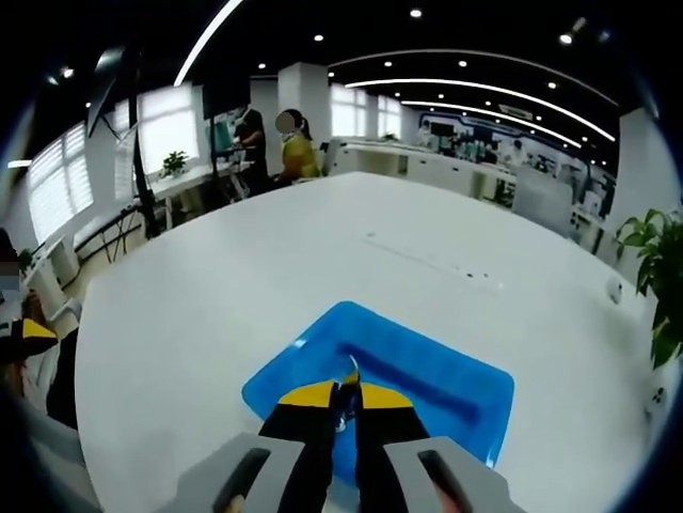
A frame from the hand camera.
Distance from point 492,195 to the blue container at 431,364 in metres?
4.533
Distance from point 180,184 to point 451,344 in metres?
2.059
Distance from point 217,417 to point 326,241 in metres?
0.335
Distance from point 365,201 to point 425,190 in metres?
0.298
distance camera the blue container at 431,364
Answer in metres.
0.166
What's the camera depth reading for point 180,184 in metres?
1.404
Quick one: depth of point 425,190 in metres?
0.756
